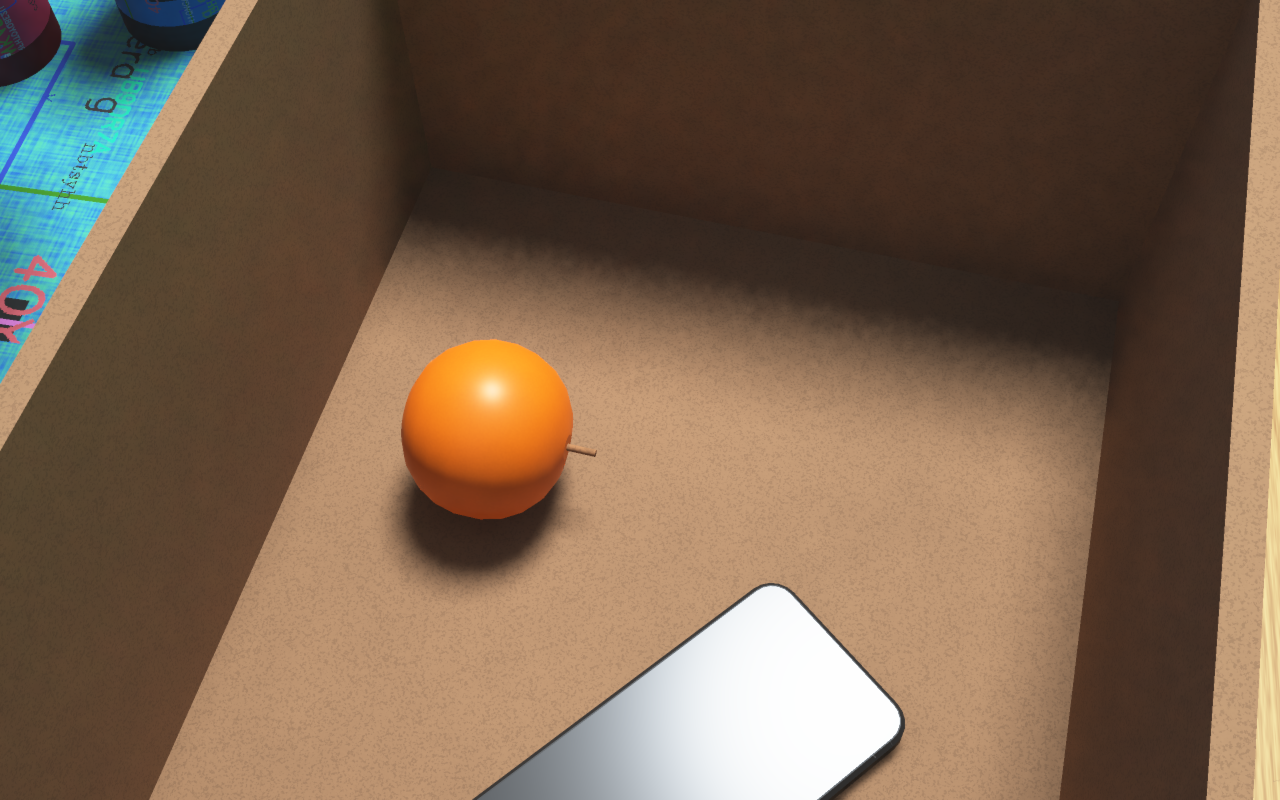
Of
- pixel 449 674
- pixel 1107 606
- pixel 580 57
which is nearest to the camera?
pixel 1107 606

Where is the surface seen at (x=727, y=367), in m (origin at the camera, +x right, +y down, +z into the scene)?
(0.033, -0.012, 0.565)

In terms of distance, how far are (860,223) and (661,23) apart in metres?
0.117

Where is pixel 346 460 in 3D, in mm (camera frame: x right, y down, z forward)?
(-107, 22, 546)

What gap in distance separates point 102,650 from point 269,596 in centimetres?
9.4

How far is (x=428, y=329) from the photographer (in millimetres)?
577

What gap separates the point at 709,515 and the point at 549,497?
2.28 inches

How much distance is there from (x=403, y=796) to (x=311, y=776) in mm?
31

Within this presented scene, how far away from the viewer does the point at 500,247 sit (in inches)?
23.54

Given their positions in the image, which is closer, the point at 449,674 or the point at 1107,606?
the point at 1107,606

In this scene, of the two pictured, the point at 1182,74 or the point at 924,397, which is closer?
the point at 1182,74

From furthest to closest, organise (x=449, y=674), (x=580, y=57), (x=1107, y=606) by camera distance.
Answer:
(x=580, y=57)
(x=449, y=674)
(x=1107, y=606)

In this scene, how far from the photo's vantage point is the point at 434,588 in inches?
20.40

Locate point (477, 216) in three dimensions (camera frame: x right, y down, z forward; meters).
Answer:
(-0.066, -0.075, 0.607)

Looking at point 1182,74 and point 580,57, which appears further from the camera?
point 580,57

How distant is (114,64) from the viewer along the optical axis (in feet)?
2.169

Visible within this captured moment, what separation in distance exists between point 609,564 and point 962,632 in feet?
0.403

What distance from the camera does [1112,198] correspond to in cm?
53.3

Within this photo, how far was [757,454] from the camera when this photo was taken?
54.4 centimetres

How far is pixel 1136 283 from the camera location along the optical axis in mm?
544

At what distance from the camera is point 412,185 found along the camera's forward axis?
603 mm

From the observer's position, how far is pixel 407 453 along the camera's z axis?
50.2 cm

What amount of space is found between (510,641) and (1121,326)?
254 mm
